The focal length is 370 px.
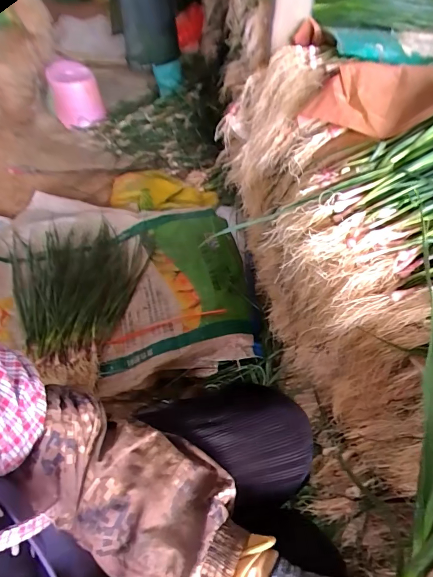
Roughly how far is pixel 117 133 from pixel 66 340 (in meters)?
1.006

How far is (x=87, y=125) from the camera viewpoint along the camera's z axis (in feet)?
5.207

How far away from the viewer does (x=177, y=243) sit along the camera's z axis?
3.718ft

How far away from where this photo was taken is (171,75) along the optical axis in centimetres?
167.4

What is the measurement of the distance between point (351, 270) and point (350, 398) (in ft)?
0.770

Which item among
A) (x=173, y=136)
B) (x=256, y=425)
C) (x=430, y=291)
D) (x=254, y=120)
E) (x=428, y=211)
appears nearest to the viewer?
(x=256, y=425)

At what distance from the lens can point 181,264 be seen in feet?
3.468

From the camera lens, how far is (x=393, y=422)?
21.00 inches

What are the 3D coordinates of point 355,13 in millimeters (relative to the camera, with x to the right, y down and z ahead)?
(302, -598, 802)

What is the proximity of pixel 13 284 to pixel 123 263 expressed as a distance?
0.300 meters

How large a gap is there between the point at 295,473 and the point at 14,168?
1.399 m

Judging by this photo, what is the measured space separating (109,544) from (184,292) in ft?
2.325

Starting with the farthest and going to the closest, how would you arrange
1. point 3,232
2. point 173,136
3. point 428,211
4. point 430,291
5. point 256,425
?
point 173,136, point 3,232, point 428,211, point 430,291, point 256,425

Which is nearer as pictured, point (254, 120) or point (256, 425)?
point (256, 425)

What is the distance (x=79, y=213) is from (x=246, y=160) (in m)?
0.636

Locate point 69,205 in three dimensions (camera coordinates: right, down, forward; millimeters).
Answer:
(-487, -275, 1225)

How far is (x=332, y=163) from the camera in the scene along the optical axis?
61.0 centimetres

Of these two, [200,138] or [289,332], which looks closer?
[289,332]

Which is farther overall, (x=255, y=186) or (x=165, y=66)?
(x=165, y=66)

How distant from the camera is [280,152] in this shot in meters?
0.715

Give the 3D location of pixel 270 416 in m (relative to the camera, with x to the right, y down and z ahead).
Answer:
(0.054, 0.129, 0.372)

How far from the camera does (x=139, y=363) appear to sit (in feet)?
2.860

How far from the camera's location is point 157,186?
4.407 feet
